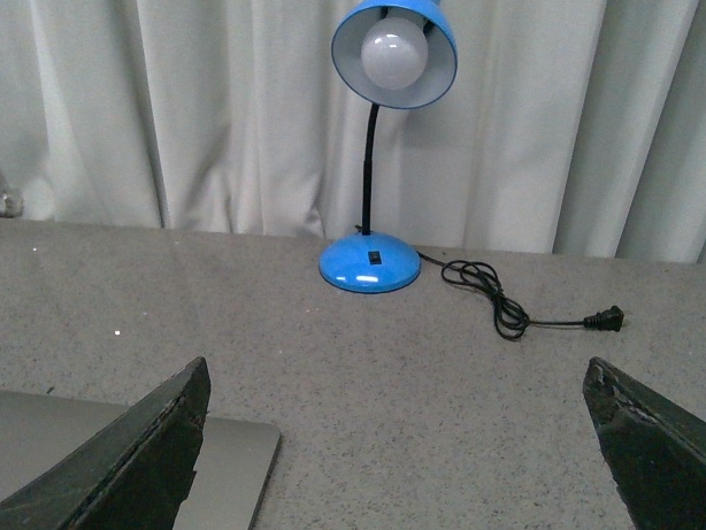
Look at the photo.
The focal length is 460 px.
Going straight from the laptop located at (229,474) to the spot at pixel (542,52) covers 55.5 cm.
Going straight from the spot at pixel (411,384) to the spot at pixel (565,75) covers 40.8 cm.
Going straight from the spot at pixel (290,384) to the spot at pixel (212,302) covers 18.0 cm.
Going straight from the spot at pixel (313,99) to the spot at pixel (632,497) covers 59.1 cm.
